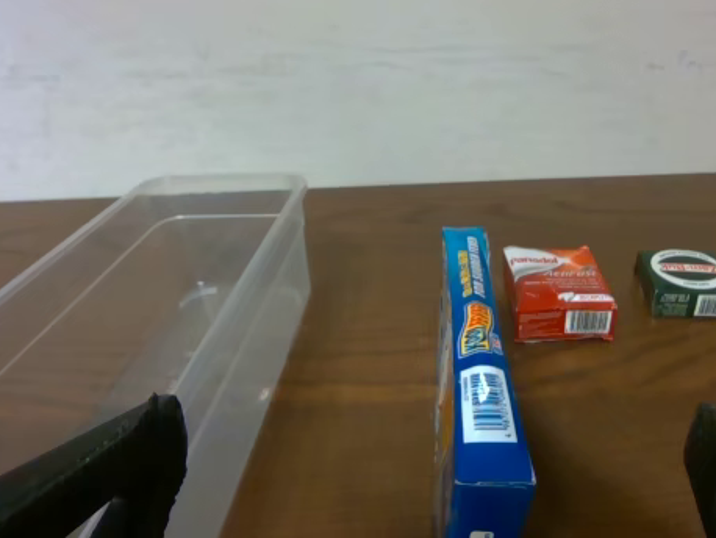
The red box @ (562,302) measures 3 inches across.
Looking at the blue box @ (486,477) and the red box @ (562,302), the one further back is the red box.
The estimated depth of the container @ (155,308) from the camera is 16 inches.
